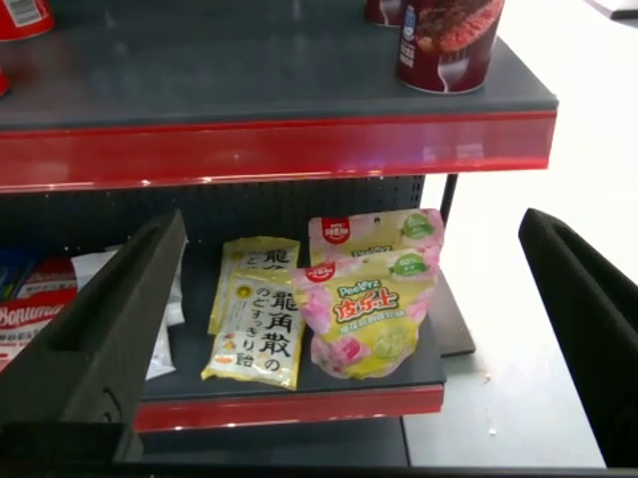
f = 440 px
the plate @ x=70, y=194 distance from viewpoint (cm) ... not in this picture
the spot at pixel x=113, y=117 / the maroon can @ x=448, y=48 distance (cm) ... 22.4
